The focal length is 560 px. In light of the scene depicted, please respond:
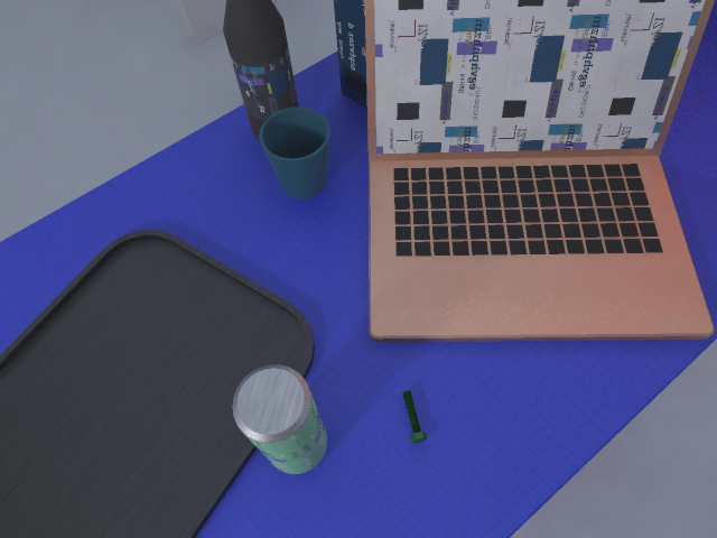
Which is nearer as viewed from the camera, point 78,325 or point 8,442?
point 8,442

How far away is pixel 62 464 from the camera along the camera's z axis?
1.608 ft

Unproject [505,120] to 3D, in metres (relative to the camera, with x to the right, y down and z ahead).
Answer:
(0.155, -0.156, 0.593)

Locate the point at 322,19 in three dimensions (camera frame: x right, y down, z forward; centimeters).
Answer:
(-14.0, -95.9, 217.2)

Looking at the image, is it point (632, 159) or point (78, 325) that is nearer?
point (78, 325)

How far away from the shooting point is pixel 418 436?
481 millimetres

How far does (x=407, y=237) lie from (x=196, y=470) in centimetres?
29.4

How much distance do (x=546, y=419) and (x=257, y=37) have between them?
1.442ft

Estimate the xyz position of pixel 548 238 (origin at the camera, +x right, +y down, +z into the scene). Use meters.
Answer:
(0.192, -0.031, 0.571)

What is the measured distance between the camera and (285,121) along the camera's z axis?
23.19 inches

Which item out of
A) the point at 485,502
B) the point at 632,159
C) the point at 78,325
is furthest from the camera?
the point at 632,159

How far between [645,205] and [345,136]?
13.18 inches

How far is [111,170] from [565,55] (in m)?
1.651

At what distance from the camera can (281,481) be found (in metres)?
0.480

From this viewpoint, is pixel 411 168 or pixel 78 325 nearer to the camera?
pixel 78 325

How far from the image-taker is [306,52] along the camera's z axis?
208.7 cm

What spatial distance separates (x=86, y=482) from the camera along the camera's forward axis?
0.482m

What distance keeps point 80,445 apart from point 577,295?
475 millimetres

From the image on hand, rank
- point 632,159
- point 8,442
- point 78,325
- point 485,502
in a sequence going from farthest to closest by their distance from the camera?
point 632,159, point 78,325, point 8,442, point 485,502

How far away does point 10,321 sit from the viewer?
22.15 inches

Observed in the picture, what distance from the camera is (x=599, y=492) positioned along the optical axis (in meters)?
1.324

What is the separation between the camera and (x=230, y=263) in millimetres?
585

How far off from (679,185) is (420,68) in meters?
0.310
